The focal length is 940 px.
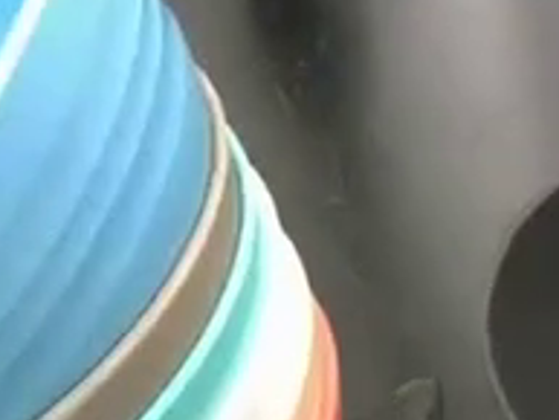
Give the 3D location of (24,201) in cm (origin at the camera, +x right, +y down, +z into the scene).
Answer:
(-3.5, -0.1, 14.9)

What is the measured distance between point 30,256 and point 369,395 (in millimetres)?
191

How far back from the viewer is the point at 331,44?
1.642 feet

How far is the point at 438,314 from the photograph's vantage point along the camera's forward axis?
34.0 cm

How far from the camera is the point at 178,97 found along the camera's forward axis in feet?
0.60

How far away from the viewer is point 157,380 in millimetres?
174

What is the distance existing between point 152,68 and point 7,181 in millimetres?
39

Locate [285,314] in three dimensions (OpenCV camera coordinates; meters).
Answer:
(0.002, 0.023, 0.215)

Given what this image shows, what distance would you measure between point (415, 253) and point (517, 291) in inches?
4.57

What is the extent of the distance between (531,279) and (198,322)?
0.11 meters

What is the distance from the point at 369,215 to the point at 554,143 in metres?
0.09

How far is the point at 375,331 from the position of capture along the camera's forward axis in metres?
0.34

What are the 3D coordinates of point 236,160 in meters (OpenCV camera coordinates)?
(-0.008, -0.010, 0.205)

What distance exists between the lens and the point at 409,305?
1.138 ft

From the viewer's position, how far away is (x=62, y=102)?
6.06 inches

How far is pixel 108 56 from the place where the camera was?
0.17 metres

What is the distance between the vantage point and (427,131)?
1.390 feet

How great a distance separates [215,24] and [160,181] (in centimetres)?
38.7
